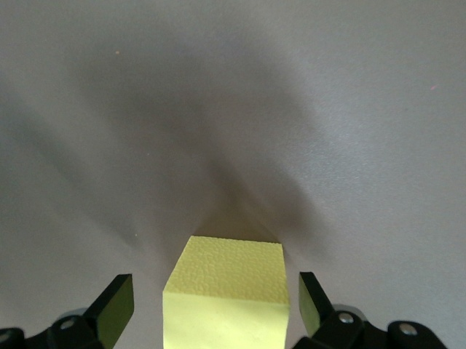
[request] Which way is the yellow foam cube near x=227, y=299 from the fingertips, left or right, and how far? Roughly is fine.
[reply] Right: 7 mm.
